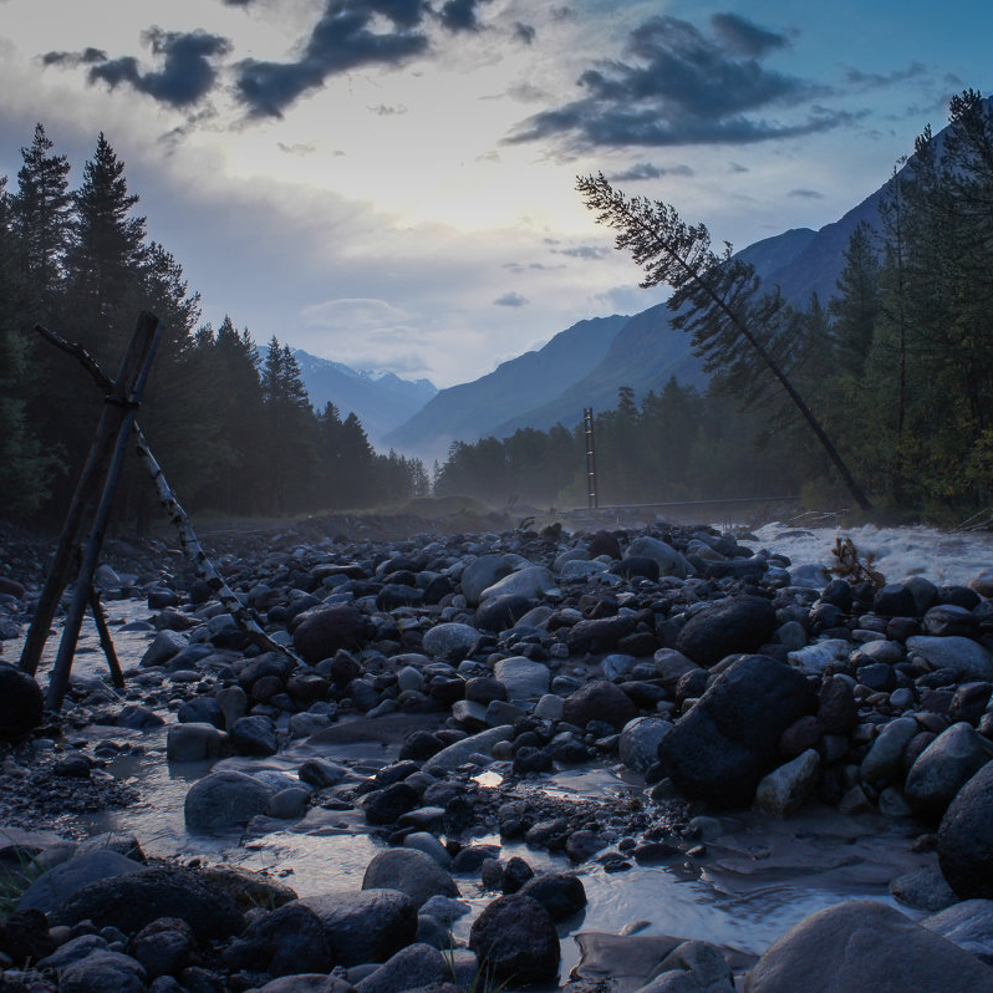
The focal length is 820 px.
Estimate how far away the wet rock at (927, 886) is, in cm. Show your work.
Edges: (891, 894), (940, 869)
Actual span ≈ 26.4 cm
Apparent span = √((940 - 891)² + (894 - 869)²) = 55 px
Depth = focal length × actual span / apparent span = 820 × 26.4 / 55 = 393.6 cm
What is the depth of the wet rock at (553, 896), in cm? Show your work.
Edges: (534, 875), (578, 911)
Actual span ≈ 26.6 cm
Apparent span = √((578 - 534)² + (911 - 875)²) = 57 px
Depth = focal length × actual span / apparent span = 820 × 26.6 / 57 = 382.7 cm
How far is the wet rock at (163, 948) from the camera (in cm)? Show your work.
Edges: (136, 959), (188, 925)
Actual span ≈ 23.1 cm
Apparent span = √((188 - 136)² + (959 - 925)²) = 62 px
Depth = focal length × actual span / apparent span = 820 × 23.1 / 62 = 305.5 cm
